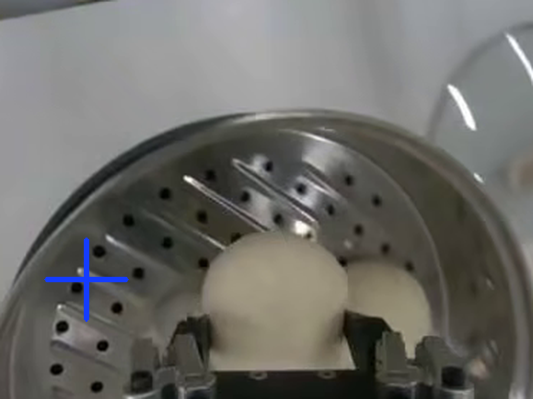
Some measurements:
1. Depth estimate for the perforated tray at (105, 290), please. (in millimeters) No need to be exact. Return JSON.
{"answer_mm": 258}
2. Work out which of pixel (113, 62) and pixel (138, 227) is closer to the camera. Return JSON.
{"answer": "pixel (138, 227)"}
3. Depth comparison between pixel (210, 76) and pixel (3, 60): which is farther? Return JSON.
{"answer": "pixel (210, 76)"}
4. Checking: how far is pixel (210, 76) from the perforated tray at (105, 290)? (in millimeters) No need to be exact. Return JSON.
{"answer_mm": 225}
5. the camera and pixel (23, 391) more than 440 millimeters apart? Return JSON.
{"answer": false}
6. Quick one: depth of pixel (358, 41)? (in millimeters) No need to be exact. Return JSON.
{"answer_mm": 458}
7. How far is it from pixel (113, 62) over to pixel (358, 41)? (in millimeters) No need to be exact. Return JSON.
{"answer_mm": 227}
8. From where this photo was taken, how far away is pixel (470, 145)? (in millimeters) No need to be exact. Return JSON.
{"answer_mm": 512}
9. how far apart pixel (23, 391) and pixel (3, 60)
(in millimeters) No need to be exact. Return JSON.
{"answer_mm": 250}
